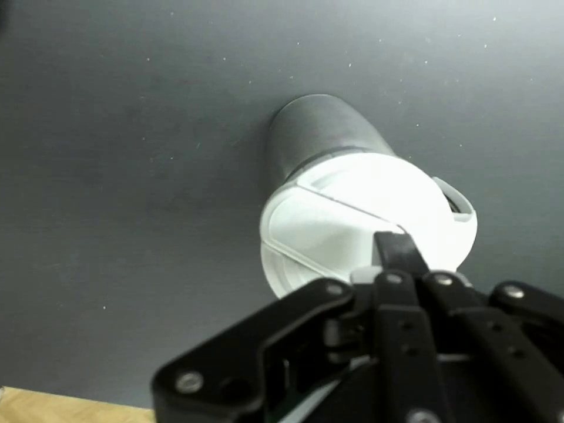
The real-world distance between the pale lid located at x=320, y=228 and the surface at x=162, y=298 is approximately 13.2 inches.
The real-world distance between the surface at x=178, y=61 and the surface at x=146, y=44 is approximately 1.1 inches.
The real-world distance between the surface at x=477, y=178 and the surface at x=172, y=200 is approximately 12.2 inches.
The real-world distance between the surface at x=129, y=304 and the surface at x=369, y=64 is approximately 13.7 inches.
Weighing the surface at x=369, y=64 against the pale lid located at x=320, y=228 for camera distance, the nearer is the pale lid located at x=320, y=228.
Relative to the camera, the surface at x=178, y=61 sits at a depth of 15.3 inches.
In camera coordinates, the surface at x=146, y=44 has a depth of 15.1 inches.
